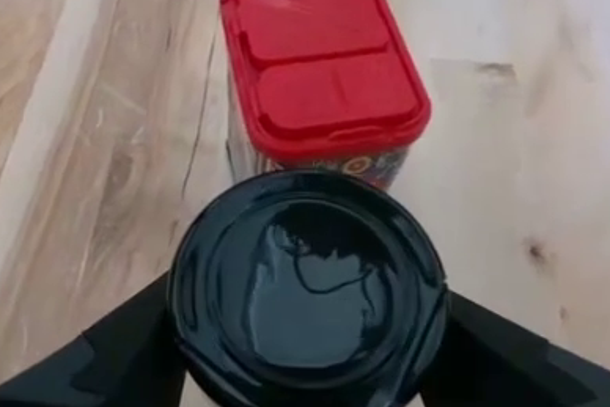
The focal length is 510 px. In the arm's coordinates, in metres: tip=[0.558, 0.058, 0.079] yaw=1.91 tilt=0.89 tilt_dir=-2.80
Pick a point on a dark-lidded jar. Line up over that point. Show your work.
Dark-lidded jar: pixel (308, 310)
Where the gripper would land: (300, 296)
Gap right in the image ~ -0.001 m
Gap up in the image ~ -0.011 m
Image right, in the arm's axes = (cos(yaw), sin(yaw)) = (cos(1.91), sin(1.91)) = (-0.333, 0.943)
Image up, in the arm's axes = (-sin(yaw), cos(yaw)) = (-0.943, -0.333)
Move = gap right * image right + gap up * image up = -0.001 * (-0.333, 0.943) + (-0.011) * (-0.943, -0.333) = (0.011, 0.003) m
New position = tip + move = (0.558, 0.058) + (0.011, 0.003) = (0.569, 0.061) m
Distance to move = sqrt(0.011**2 + 0.003**2) = 0.011 m
Already lined up (within 0.02 m)? 0.011 < 0.02, so yes
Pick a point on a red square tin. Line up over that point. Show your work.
Red square tin: pixel (324, 68)
Where the gripper would land: (300, 296)
Gap right in the image ~ 0.008 m
Gap up in the image ~ 0.060 m
Image right, in the arm's axes = (cos(yaw), sin(yaw)) = (cos(1.91), sin(1.91)) = (-0.333, 0.943)
Image up, in the arm's axes = (-sin(yaw), cos(yaw)) = (-0.943, -0.333)
Move = gap right * image right + gap up * image up = 0.008 * (-0.333, 0.943) + 0.060 * (-0.943, -0.333) = (-0.059, -0.012) m
New position = tip + move = (0.558, 0.058) + (-0.059, -0.012) = (0.499, 0.046) m
Distance to move = sqrt((-0.059)**2 + (-0.012)**2) = 0.060 m
Already lined up (within 0.02 m)? 0.060 >= 0.02, so no
